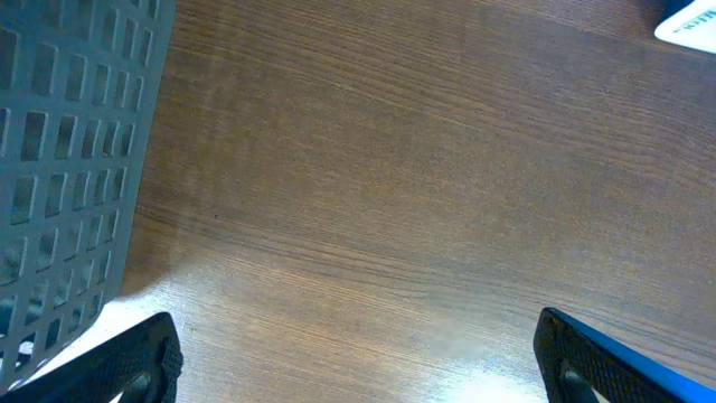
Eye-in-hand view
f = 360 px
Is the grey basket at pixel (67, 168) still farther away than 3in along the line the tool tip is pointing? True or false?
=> True
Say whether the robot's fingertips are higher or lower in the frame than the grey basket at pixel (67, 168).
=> Lower
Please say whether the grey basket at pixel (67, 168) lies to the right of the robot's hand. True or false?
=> False
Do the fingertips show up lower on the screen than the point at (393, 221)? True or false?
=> True
